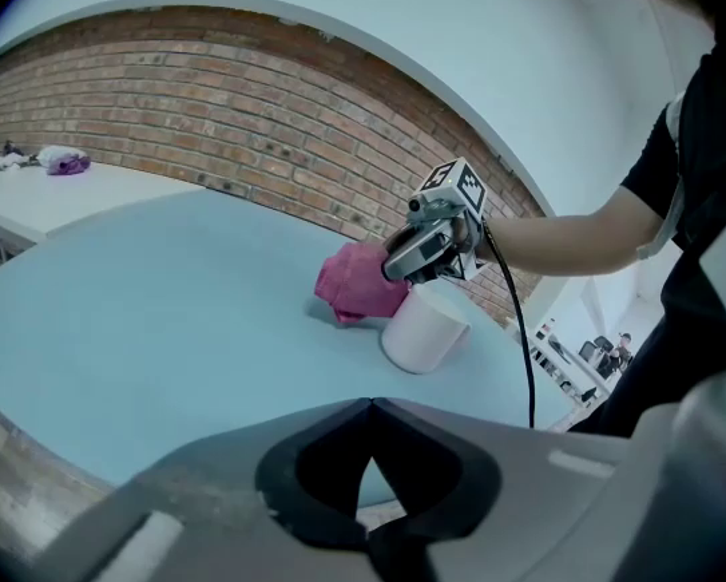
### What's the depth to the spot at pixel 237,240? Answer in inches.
about 13.1 in

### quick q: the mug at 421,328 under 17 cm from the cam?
no

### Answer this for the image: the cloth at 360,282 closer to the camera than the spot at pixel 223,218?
yes

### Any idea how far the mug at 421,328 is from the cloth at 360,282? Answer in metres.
about 0.085 m

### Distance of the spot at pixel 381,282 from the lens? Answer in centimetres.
about 22.6 cm

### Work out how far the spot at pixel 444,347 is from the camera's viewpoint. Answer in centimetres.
about 22.8 cm

